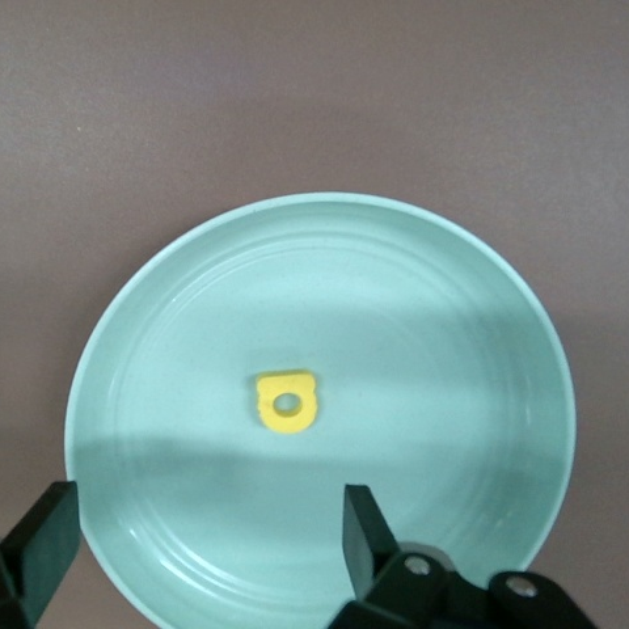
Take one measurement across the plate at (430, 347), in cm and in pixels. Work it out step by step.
Actual span ~ 19.2 cm
Edge pixels: (68, 471), (559, 344)
Apparent span = sqrt((559 - 68)**2 + (471 - 344)**2) = 507 px
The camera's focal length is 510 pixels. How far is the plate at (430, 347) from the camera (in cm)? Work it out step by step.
Depth = focal length * actual span / apparent span = 510 * 19.2 / 507 = 19.3 cm
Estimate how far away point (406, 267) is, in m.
0.20
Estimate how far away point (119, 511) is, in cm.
20.8
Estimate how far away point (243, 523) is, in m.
0.22
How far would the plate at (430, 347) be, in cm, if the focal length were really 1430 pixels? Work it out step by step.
Depth = focal length * actual span / apparent span = 1430 * 19.2 / 507 = 54.2 cm
